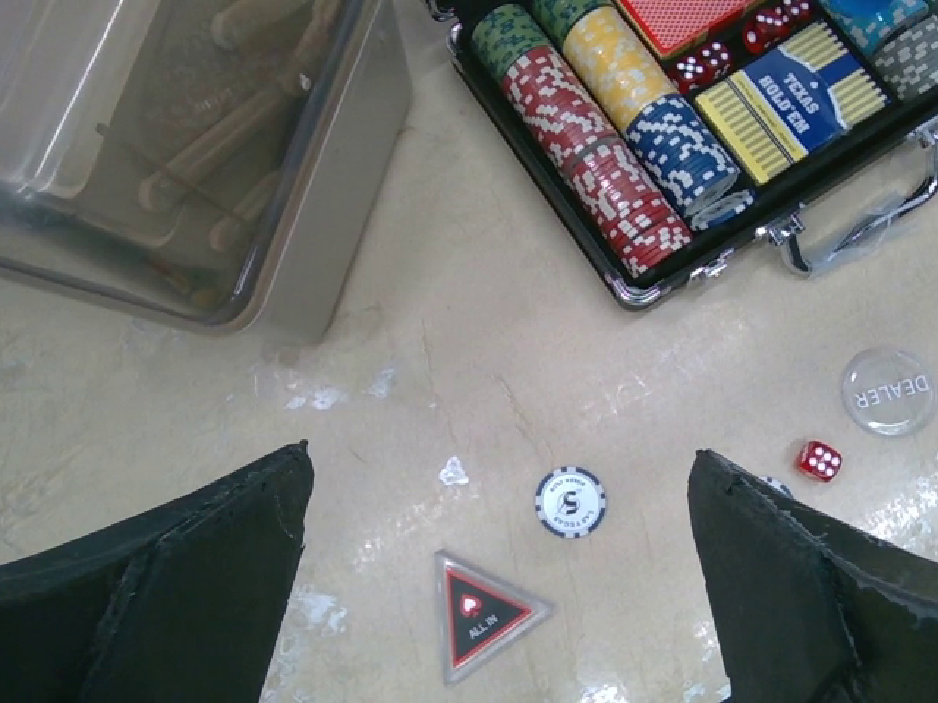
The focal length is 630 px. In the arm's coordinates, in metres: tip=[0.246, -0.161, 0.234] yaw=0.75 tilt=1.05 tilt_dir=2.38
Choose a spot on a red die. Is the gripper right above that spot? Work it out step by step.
Red die: pixel (820, 460)
Where the gripper would land: (554, 476)
Offset right in the image ≈ 0.146 m
Offset up in the image ≈ 0.007 m
Image right, in the arm's axes = (cos(yaw), sin(yaw)) = (cos(0.75), sin(0.75)) = (0.732, 0.682)
Image up, in the arm's axes = (-sin(yaw), cos(yaw)) = (-0.682, 0.732)
Move = offset right * image right + offset up * image up = 0.146 * (0.732, 0.682) + 0.007 * (-0.682, 0.732) = (0.102, 0.105) m
Target = tip + move = (0.246, -0.161) + (0.102, 0.105) = (0.348, -0.056) m
Distance to move = sqrt(0.102^2 + 0.105^2) = 0.146 m
Lined up (within 0.02 m)? 0.146 >= 0.02, so no
